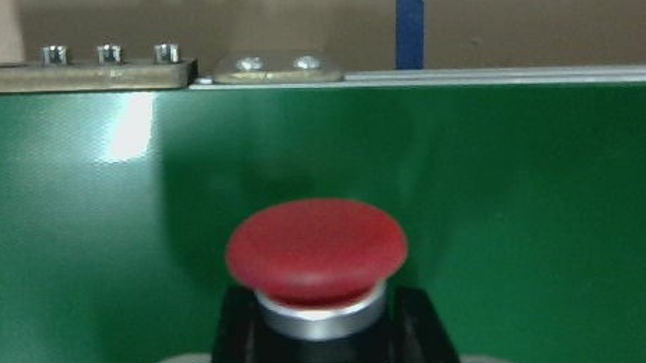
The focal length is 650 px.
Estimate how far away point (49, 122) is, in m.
0.167
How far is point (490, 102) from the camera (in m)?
0.167
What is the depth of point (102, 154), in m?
0.169
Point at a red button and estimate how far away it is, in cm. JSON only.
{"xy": [319, 252], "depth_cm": 14.4}
